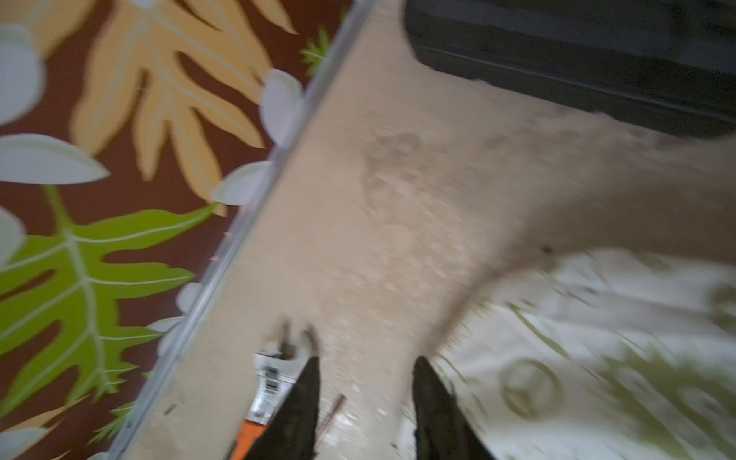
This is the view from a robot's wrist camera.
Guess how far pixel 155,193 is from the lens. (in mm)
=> ~241 mm
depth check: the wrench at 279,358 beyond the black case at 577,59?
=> yes
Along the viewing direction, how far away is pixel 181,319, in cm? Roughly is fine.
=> ~34 cm
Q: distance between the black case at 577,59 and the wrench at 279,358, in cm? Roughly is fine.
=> ~31 cm
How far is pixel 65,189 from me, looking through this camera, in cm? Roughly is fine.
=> ~19 cm
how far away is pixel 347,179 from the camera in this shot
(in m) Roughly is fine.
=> ~0.25 m
